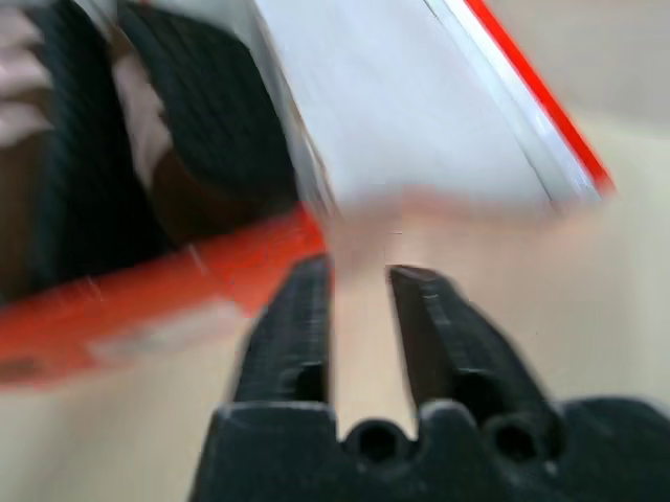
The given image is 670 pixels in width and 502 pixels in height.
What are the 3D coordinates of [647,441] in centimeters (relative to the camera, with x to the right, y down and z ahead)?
(4.2, 2.5, 5.4)

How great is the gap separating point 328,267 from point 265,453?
0.05 meters

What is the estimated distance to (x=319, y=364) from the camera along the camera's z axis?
65 mm

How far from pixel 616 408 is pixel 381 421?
34mm

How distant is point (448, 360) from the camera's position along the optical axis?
0.224 ft

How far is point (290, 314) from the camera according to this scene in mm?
75

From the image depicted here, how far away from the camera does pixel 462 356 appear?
6.8 centimetres

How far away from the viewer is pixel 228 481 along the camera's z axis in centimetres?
5.0

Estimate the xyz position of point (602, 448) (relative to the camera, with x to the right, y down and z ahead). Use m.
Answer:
(0.036, 0.026, 0.054)

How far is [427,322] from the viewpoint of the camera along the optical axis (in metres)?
0.08

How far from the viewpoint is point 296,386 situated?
0.206 feet

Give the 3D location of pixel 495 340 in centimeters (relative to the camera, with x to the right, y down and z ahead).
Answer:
(2.8, 1.6, 7.1)

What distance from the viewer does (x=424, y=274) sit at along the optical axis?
9.2 cm

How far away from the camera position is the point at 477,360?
2.67 inches
